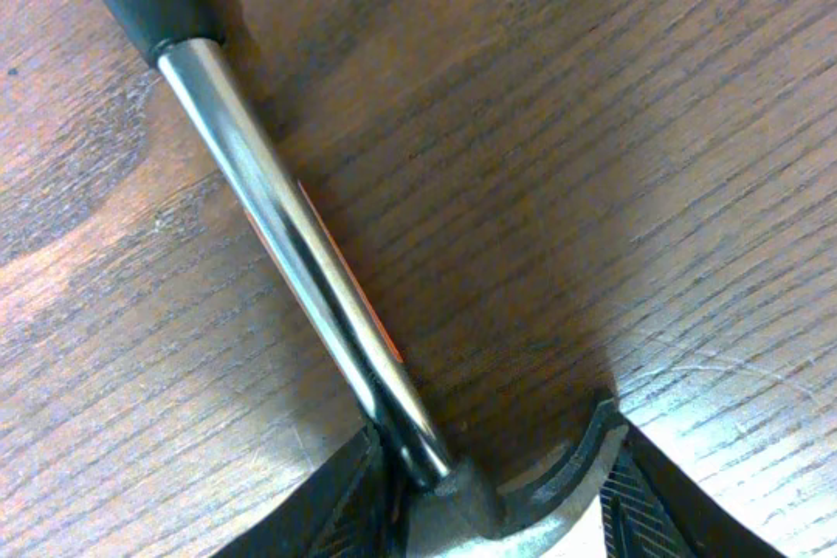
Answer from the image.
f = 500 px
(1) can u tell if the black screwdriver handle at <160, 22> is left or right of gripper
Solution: left
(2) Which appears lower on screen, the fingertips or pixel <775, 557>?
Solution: pixel <775, 557>
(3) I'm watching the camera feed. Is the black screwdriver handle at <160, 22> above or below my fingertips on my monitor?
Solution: above
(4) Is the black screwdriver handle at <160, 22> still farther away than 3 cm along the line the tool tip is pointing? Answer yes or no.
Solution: no
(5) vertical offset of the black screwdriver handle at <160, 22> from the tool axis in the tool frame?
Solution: up: 7.5 cm
